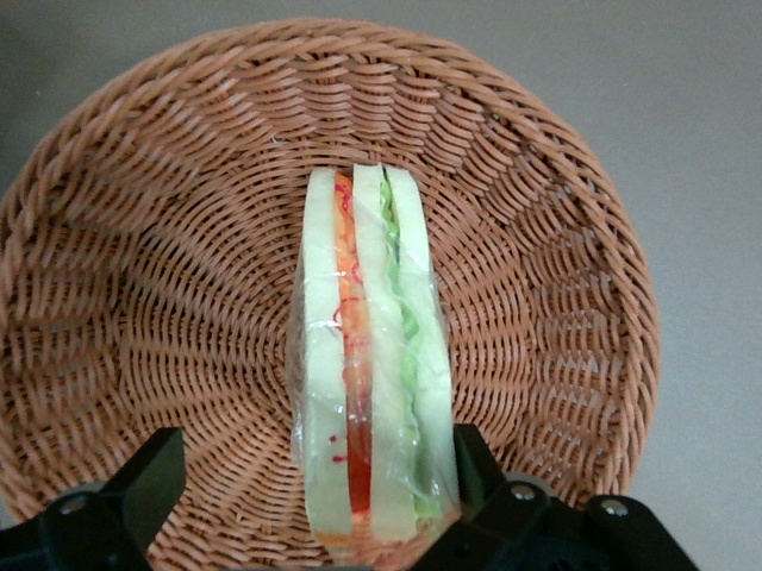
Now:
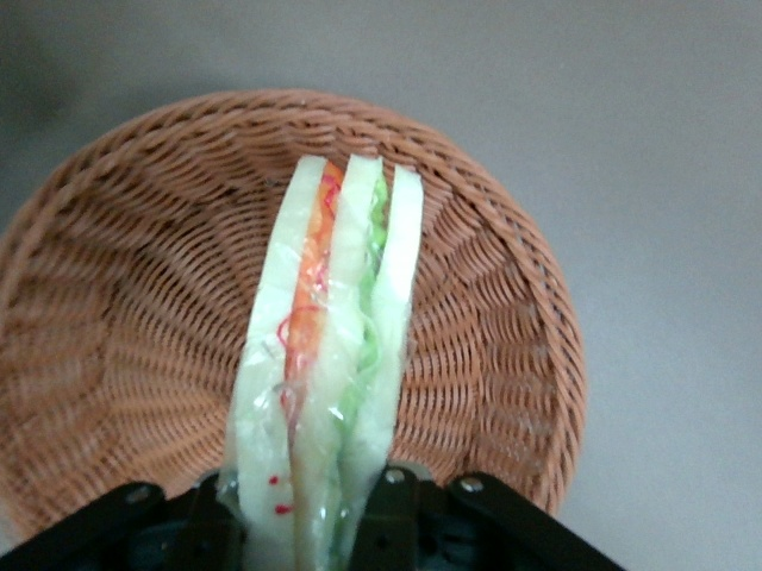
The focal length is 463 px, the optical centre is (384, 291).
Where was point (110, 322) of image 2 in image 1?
[120, 319]
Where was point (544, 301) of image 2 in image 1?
[602, 222]
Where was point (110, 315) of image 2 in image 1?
[119, 311]
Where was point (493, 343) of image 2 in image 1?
[541, 285]
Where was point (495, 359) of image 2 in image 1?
[546, 303]
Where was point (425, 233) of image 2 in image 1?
[453, 174]
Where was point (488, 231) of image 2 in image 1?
[528, 152]
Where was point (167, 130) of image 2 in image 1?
[161, 80]
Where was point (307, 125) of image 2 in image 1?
[316, 57]
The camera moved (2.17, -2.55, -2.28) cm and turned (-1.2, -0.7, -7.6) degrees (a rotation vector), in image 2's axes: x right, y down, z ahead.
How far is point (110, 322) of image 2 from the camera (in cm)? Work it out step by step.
Same point in image 1: (120, 319)
Lens distortion: small
Corrected for the turn = (120, 319) rotated by (1.2, 0.7, 7.6) degrees = (127, 275)
Parallax in y = 275 - 322 = -47 px
Pixels from centre = 275 - 291 = -16 px
Depth = (focal length * move down - pixels from centre * move ahead) / parallax = (463 * (-2.55) - (-16) * (-2.28)) / (-47) = (-1180.65 - 36.48) / (-47) = -1217.13 / (-47) = 25.9 cm
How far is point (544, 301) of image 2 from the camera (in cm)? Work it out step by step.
Same point in image 1: (602, 222)
Lens distortion: small
Corrected for the turn = (602, 222) rotated by (1.2, 0.7, 7.6) degrees = (617, 242)
Parallax in x = 617 - 544 = 73 px
Pixels from centre = 617 - 384 = 233 px
Depth = (focal length * move right - pixels from centre * move ahead) / parallax = (463 * 2.17 - 233 * (-2.28)) / 73 = (1004.71 - (-531.24)) / 73 = 1535.95 / 73 = 21.0 cm
